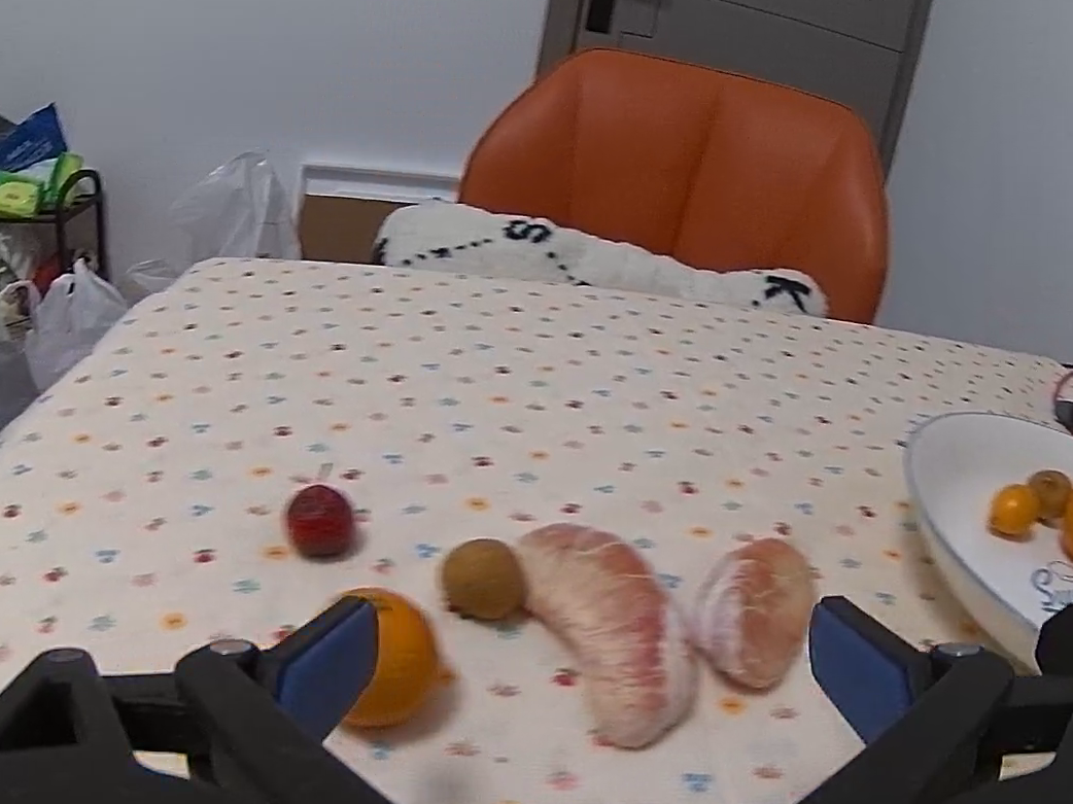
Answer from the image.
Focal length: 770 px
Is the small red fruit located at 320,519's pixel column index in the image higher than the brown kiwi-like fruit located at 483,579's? no
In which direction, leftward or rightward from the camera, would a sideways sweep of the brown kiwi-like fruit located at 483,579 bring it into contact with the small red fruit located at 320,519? leftward
